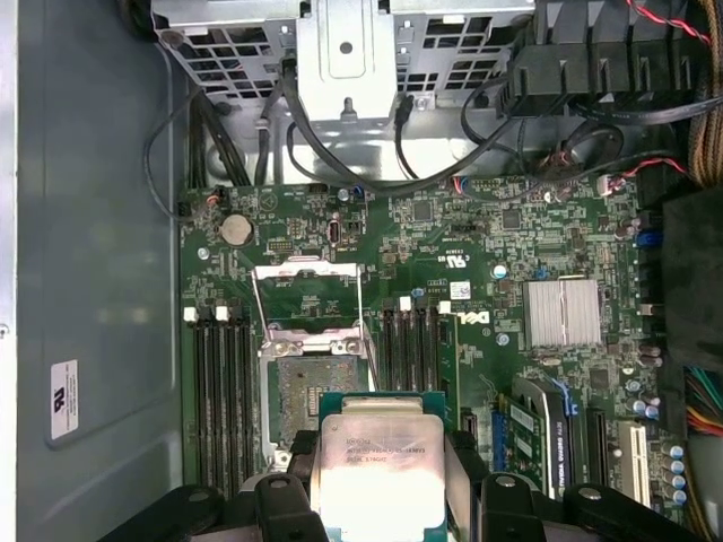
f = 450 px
Looking at this photo, would you say the silver heatsink located at 562,312 is nearer to the camera than the spot at pixel 63,122? (Y/N)
N
How far is the cpu cover located at 330,269 to the silver heatsink located at 562,312? Spell it out.
fifteen centimetres
Which is closer to the camera if you compare the spot at pixel 220,475 and the cpu cover located at 330,269?
the cpu cover located at 330,269
what is distance of the spot at pixel 211,261 to the camera
Spell it out.
thirty centimetres
Which is the closer of the two, the spot at pixel 306,352 or the spot at pixel 665,53?
the spot at pixel 665,53
What's the camera depth reading for the spot at pixel 183,455? Spell it out.
twenty-nine centimetres
